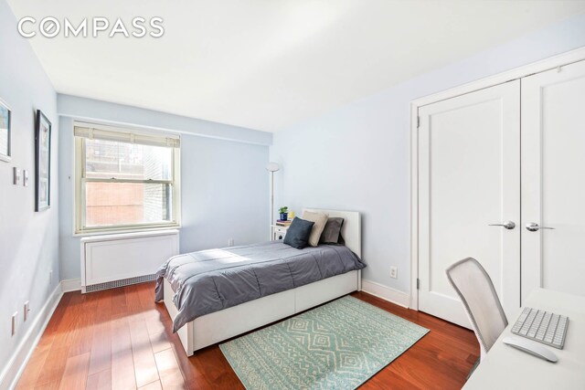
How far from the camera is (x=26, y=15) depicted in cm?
163

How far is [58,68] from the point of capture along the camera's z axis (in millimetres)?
2297

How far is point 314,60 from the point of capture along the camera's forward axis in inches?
85.6

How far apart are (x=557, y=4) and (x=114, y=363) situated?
12.4 feet

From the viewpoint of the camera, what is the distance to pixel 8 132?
5.02ft

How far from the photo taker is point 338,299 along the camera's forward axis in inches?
110

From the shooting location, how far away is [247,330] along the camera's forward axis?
211 centimetres

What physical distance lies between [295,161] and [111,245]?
9.12ft

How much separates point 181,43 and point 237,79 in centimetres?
68

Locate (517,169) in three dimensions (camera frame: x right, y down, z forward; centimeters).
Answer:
(173, -20, 191)

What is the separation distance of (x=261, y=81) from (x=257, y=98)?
44cm

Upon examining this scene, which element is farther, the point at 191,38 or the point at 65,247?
the point at 65,247

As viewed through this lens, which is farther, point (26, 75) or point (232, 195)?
point (232, 195)

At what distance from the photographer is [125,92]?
284 cm

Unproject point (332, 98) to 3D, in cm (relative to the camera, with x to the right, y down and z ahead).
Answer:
(49, -118, 303)

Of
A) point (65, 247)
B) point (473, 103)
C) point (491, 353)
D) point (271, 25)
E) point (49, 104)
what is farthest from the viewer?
point (65, 247)

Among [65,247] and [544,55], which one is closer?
[544,55]

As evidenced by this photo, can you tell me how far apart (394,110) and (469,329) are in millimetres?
2199

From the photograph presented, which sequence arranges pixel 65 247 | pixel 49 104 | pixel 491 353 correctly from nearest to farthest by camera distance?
pixel 491 353
pixel 49 104
pixel 65 247

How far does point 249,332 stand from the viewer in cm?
214

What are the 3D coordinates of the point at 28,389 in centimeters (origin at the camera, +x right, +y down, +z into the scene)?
(-161, 119, 152)

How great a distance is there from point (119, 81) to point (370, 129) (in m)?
2.76

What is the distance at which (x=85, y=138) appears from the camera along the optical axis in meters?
3.15
